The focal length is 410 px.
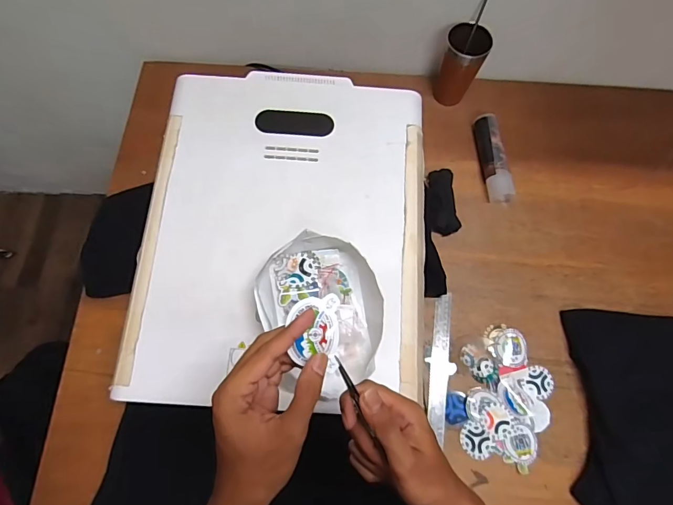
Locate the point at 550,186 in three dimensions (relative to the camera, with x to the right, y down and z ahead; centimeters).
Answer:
(42.8, -13.3, 81.0)

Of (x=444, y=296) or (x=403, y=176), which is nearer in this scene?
(x=403, y=176)

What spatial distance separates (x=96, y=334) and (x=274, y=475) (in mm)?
530

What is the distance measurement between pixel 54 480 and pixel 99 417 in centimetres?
9.9

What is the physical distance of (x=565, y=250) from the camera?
30.20 inches

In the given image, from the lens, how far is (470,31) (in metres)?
0.76

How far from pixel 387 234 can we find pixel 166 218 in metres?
0.32

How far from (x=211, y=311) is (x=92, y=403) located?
303mm

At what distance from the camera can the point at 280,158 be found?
624 millimetres

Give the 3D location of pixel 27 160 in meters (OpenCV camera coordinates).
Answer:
(-1.297, -0.384, 1.701)

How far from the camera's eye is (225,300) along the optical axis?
55.6cm

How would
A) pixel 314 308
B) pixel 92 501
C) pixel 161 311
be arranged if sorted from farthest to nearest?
pixel 92 501 → pixel 161 311 → pixel 314 308

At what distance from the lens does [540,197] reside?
80.0 centimetres

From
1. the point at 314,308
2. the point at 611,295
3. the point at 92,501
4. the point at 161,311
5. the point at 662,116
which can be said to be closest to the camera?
the point at 314,308

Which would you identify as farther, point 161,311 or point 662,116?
point 662,116

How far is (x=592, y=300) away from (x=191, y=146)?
0.74m

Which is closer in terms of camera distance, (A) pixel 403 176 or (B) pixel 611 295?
(A) pixel 403 176

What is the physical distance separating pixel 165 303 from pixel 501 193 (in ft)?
2.00

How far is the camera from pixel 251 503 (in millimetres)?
298

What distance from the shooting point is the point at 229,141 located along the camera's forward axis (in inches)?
24.60

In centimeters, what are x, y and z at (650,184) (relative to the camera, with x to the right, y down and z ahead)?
(66.8, -14.4, 86.2)

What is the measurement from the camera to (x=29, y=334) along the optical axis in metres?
1.53

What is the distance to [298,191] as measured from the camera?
607mm
